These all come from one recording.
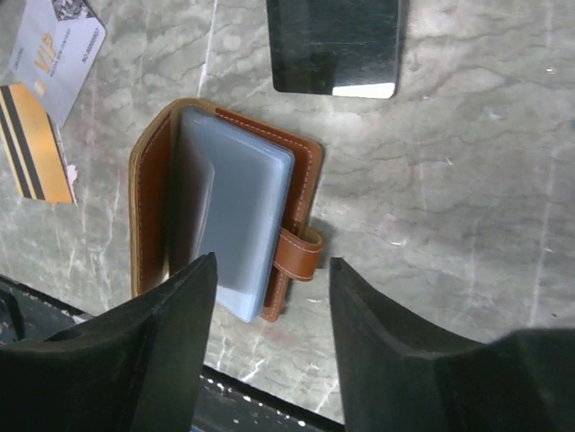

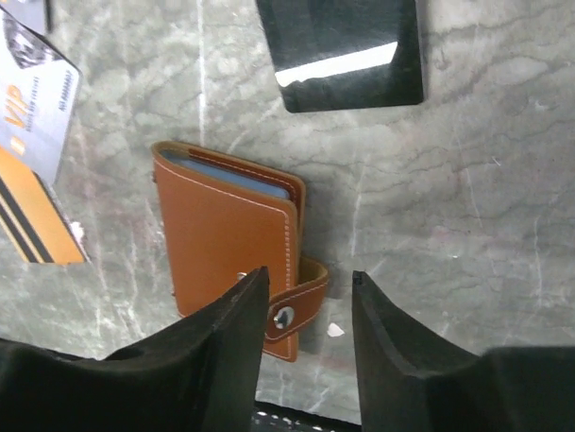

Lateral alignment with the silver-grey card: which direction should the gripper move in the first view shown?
left

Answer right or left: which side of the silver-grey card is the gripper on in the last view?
right

